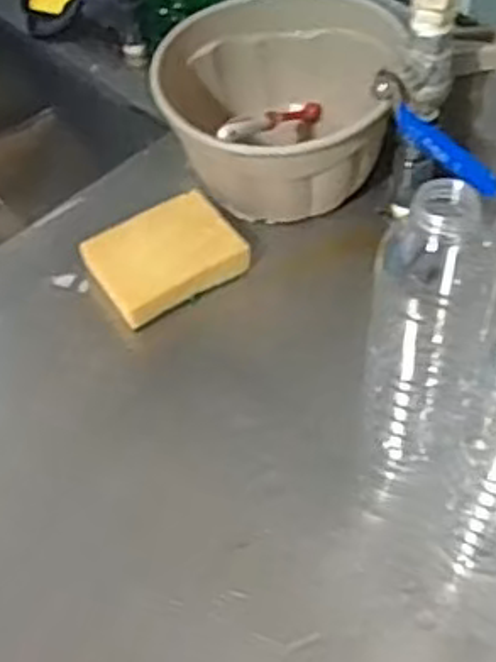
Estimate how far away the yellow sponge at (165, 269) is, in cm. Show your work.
Opposite edges: (100, 290), (230, 223)
Actual size ≈ 10.4 cm
Size in the image = √((230 − 100)² + (290 − 223)²) = 146 px
Focal length ≈ 950 px
Distance = focal length × actual size / size in the image = 950 × 10.4 / 146 = 67.7 cm
